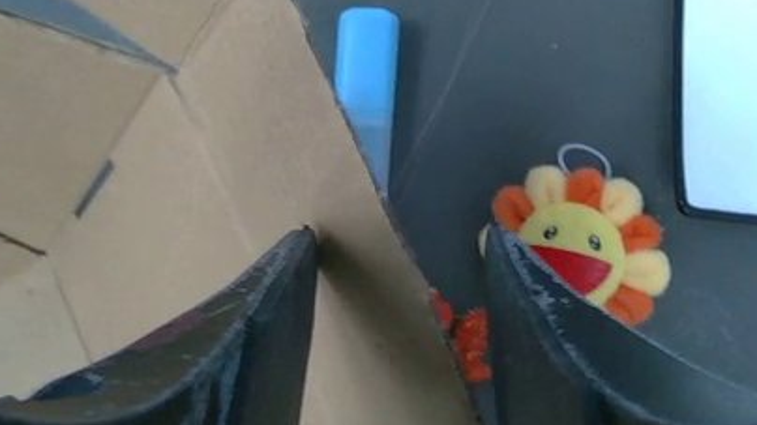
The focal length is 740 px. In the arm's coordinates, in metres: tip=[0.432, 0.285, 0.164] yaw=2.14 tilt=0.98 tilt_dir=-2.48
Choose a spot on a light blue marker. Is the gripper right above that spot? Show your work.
Light blue marker: pixel (368, 32)
Spot straight below the gripper: (401, 246)
Gap right in the picture ~ -0.032 m
Gap up in the picture ~ 0.078 m
Picture right, in the arm's axes = (cos(yaw), sin(yaw)) = (cos(2.14), sin(2.14)) = (-0.539, 0.842)
Picture up, in the arm's axes = (-sin(yaw), cos(yaw)) = (-0.842, -0.539)
Move = gap right * picture right + gap up * picture up = -0.032 * (-0.539, 0.842) + 0.078 * (-0.842, -0.539) = (-0.048, -0.069) m
Goal = tip + move = (0.432, 0.285) + (-0.048, -0.069) = (0.384, 0.216) m
Length of the move = sqrt((-0.048)**2 + (-0.069)**2) = 0.084 m
Lined up (within 0.02 m)? 0.084 >= 0.02, so no
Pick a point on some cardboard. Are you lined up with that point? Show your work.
Cardboard: pixel (79, 186)
Spot straight below the gripper: (401, 246)
Gap right in the picture ~ -0.124 m
Gap up in the picture ~ 0.016 m
Picture right, in the arm's axes = (cos(yaw), sin(yaw)) = (cos(2.14), sin(2.14)) = (-0.539, 0.842)
Picture up, in the arm's axes = (-sin(yaw), cos(yaw)) = (-0.842, -0.539)
Move = gap right * picture right + gap up * picture up = -0.124 * (-0.539, 0.842) + 0.016 * (-0.842, -0.539) = (0.053, -0.113) m
Goal = tip + move = (0.432, 0.285) + (0.053, -0.113) = (0.485, 0.172) m
Length of the move = sqrt(0.053**2 + (-0.113)**2) = 0.125 m
Lined up (within 0.02 m)? 0.125 >= 0.02, so no
